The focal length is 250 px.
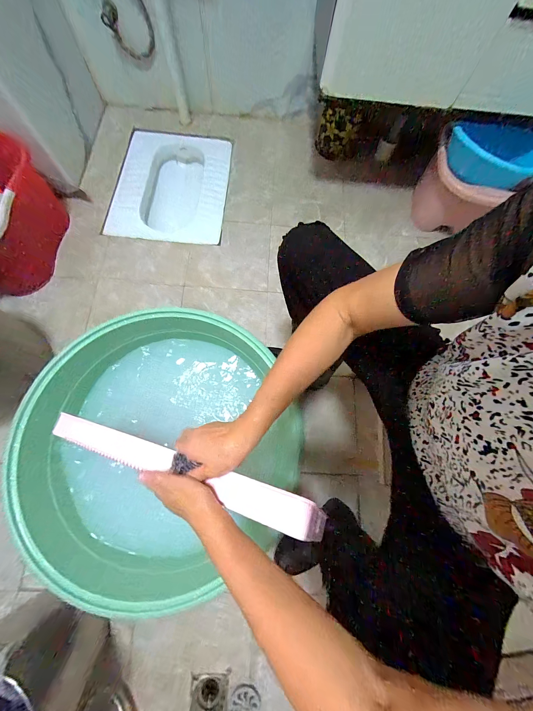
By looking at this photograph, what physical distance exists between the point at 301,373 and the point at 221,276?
67.6cm

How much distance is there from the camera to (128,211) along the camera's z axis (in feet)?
3.350

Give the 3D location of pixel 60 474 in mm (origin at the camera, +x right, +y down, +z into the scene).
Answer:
(-511, 294, 613)

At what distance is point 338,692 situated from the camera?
0.704 ft

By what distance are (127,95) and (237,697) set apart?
6.928ft

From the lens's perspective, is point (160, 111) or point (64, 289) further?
point (160, 111)

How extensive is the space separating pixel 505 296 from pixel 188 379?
0.707 meters

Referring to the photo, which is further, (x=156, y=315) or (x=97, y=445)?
(x=156, y=315)

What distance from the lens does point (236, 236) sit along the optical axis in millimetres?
1000

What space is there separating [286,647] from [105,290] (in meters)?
1.030

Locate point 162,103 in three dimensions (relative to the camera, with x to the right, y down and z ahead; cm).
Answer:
(-46.4, -112.1, 110.3)

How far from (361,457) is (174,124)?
164.2 centimetres

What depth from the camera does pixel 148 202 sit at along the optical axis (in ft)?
3.384

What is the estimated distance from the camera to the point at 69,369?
0.674m

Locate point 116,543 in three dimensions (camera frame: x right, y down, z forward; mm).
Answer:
(-362, 453, 599)

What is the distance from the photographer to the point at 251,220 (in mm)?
1008

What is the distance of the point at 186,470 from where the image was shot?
367 mm

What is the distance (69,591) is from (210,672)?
44.6 cm

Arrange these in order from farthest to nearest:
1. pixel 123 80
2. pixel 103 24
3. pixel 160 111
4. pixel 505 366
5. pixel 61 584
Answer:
pixel 160 111 → pixel 123 80 → pixel 103 24 → pixel 61 584 → pixel 505 366

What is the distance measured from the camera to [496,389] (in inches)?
8.61

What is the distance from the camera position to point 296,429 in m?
0.599

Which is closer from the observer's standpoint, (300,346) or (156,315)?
(300,346)

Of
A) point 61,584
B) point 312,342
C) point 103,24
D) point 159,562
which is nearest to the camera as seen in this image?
point 312,342
